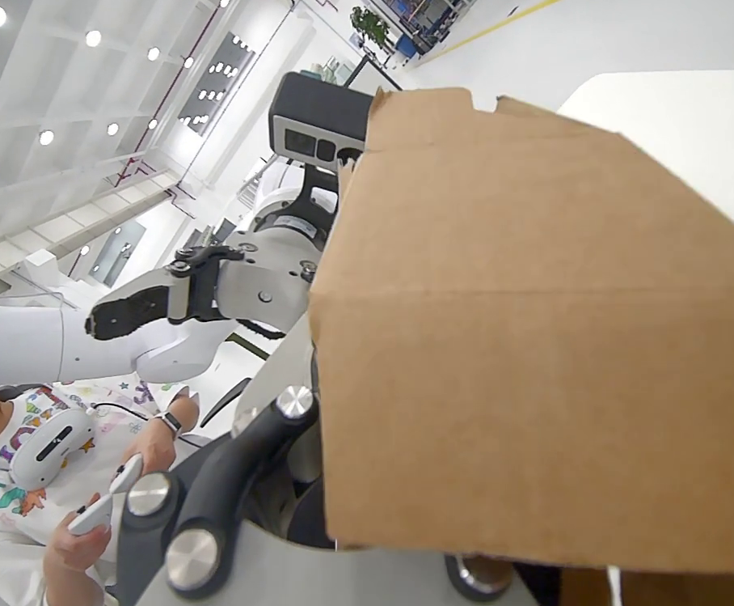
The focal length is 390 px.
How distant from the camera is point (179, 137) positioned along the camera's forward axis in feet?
20.643

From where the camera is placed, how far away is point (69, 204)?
5.728 m

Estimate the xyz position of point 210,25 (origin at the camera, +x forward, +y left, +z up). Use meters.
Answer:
(5.938, 2.584, 4.576)

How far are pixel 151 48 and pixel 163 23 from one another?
40.3cm

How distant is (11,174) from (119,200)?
1.500 meters

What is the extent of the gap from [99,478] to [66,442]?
91mm

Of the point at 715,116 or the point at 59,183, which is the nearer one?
the point at 715,116

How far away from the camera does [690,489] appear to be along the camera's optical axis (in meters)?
0.054

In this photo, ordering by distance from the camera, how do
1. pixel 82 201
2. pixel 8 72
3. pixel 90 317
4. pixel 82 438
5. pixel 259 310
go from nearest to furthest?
pixel 90 317 < pixel 259 310 < pixel 82 438 < pixel 8 72 < pixel 82 201

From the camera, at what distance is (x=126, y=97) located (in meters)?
5.657

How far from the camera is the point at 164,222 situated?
6.079 m

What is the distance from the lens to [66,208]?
18.820 ft

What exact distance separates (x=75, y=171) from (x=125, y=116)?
1.193 metres

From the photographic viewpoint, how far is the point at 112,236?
5.907 metres

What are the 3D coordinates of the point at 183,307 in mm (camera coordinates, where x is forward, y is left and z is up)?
(205, 100, -2)

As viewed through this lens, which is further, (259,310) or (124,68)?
(124,68)

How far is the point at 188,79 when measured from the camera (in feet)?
19.979

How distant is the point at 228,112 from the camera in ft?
19.974

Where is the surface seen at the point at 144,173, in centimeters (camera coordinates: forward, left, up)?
(636.9, 383.9, 223.7)

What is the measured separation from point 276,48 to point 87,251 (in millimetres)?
4379

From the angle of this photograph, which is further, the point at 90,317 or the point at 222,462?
the point at 90,317

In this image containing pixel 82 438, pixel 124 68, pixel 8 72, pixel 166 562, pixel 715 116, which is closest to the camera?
pixel 166 562

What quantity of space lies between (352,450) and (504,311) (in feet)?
0.108
